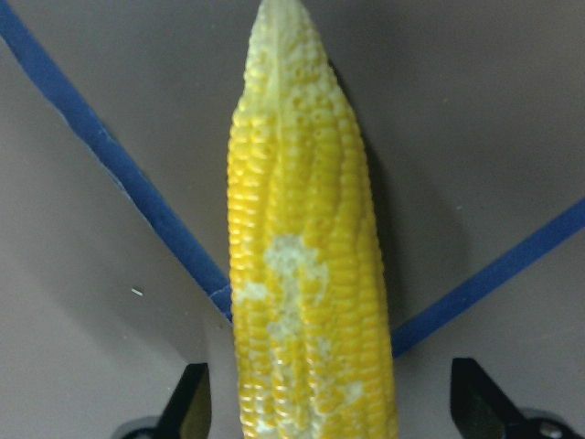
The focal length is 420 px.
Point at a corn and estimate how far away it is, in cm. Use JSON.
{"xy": [307, 273], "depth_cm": 11.5}
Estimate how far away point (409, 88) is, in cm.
15.1
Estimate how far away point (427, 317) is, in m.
0.165
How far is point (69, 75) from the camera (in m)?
0.146
